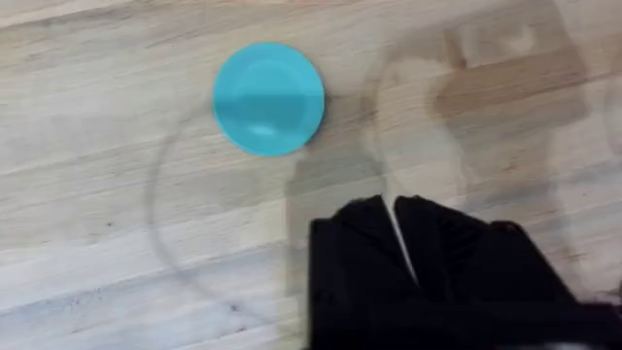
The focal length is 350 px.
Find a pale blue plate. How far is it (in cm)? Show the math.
Position in the image: (268, 90)
Edges: (268, 43), (268, 155)
Apparent span = 155 - 43 = 112 px
Real span ≈ 11.4 cm
Depth = focal length × real span / apparent span = 350 × 11.4 / 112 = 35.6 cm
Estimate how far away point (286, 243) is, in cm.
39.6
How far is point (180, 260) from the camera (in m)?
0.388
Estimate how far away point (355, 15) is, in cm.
37.3
